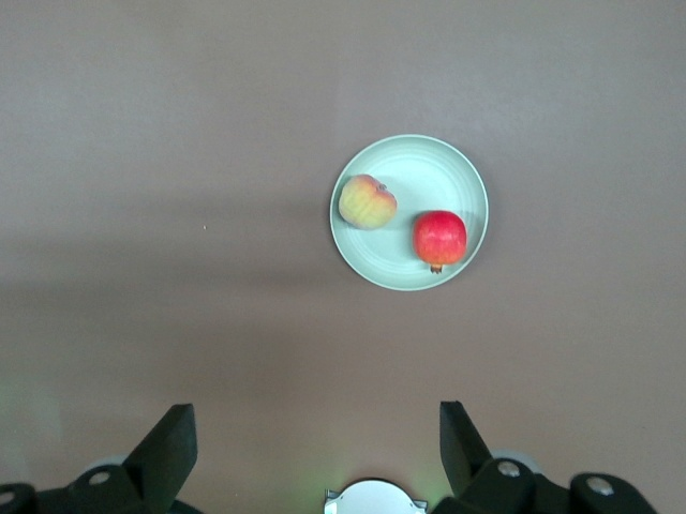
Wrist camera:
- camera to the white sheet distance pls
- I can't tell, because I don't see any white sheet.
- From the camera, how far is the green plate?
- 59.7 centimetres
